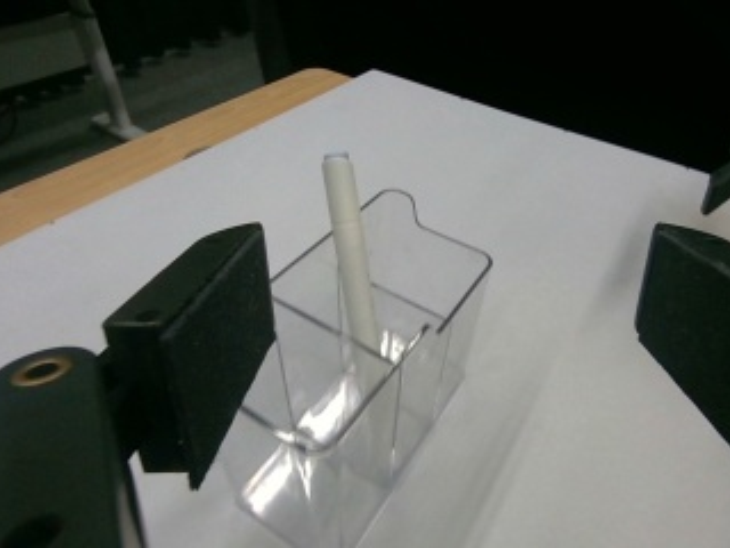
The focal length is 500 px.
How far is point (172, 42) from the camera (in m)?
2.25
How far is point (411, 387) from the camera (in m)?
0.19
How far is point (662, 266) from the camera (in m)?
0.10
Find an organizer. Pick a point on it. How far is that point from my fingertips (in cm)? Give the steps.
Where the fingertips would meet: pixel (464, 283), depth: about 11.2 cm
Organizer: pixel (327, 455), depth: about 14.5 cm
Ahead = object depth - fingertip depth = 14.5 - 11.2 = 3.3 cm
Right of the fingertips: about -3.7 cm
Down from the fingertips: about 5.1 cm
Straight-line distance = sqrt(ahead^2 + right^2 + down^2) = sqrt(3.3^2 + (-3.7)^2 + 5.1^2) = 7.1 cm
